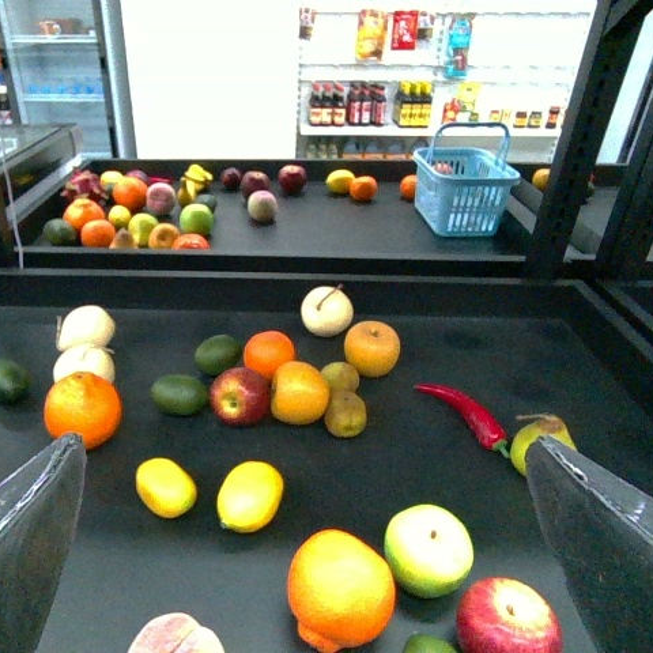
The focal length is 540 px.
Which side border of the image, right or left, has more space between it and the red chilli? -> left
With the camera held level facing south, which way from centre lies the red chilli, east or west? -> west
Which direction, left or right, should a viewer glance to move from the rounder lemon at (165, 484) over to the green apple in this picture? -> right
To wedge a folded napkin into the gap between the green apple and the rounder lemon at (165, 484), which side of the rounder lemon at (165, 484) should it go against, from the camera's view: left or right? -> right
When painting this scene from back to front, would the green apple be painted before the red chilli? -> no
